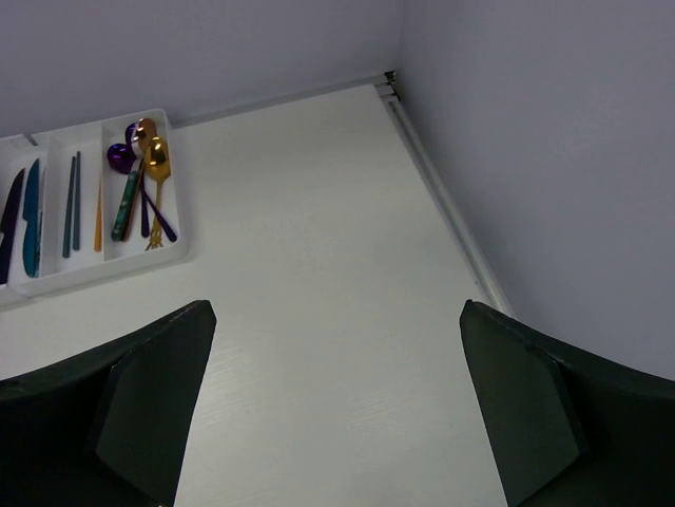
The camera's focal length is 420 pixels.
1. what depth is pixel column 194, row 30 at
That's 58.3 cm.
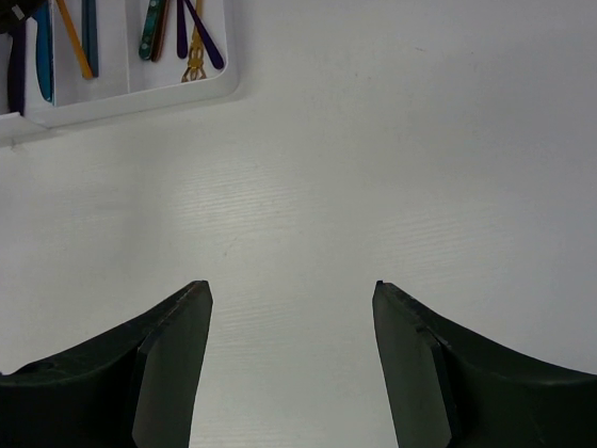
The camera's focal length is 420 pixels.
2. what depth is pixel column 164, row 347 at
That's 9.8 cm.
